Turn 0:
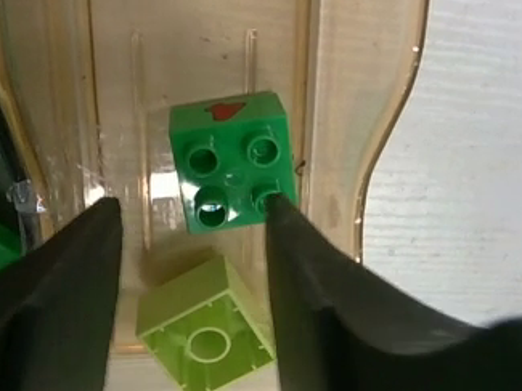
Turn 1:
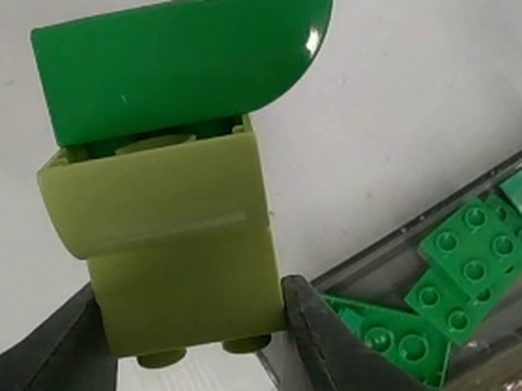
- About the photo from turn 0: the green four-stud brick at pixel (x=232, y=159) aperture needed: 31 mm.
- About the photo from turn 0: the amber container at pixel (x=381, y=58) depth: 188 mm.
